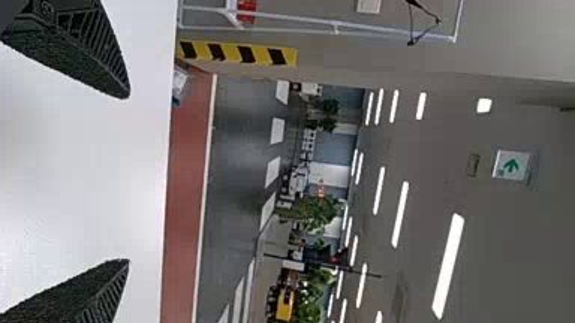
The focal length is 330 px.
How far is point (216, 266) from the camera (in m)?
3.925
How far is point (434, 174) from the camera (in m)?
4.676
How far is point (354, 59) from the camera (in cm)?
182.7
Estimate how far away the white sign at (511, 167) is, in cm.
256.0
